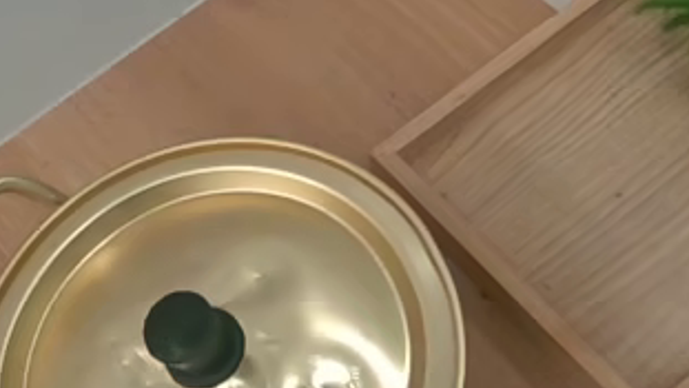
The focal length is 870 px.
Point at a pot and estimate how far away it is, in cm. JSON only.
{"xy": [216, 378], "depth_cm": 27.5}
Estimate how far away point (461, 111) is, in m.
0.375
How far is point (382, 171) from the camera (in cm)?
36.7
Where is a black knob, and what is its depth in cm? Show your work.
Location: (196, 335)
Edge pixels: (159, 299), (229, 376)
Apparent span = √((229 − 159)² + (376 − 299)²) = 104 px
Real span ≈ 3.4 cm
Depth = focal length × real span / apparent span = 870 × 3.4 / 104 = 28.4 cm
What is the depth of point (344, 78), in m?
0.415
